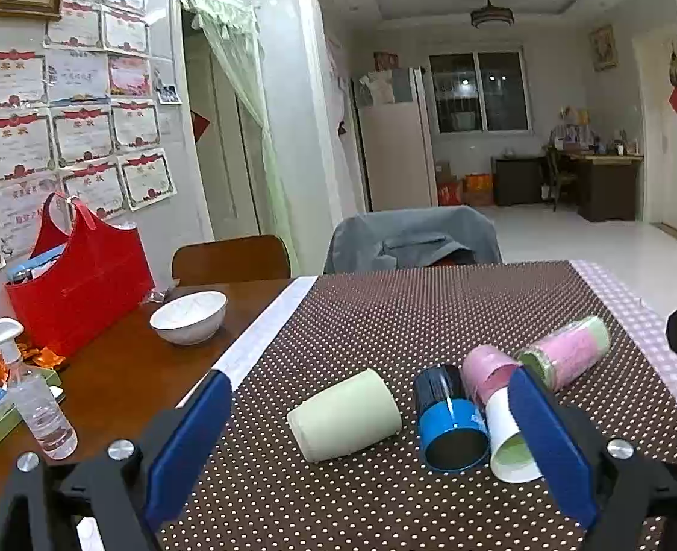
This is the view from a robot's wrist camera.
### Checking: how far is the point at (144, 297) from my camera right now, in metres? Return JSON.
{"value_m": 0.947}

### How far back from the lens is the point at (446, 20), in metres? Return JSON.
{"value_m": 3.620}

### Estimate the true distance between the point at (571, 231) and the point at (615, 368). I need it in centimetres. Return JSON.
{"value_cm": 321.9}

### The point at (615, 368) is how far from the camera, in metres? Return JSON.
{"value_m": 0.369}

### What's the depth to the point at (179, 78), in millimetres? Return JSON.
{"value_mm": 1327}

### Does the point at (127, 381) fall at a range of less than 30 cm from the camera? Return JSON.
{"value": false}

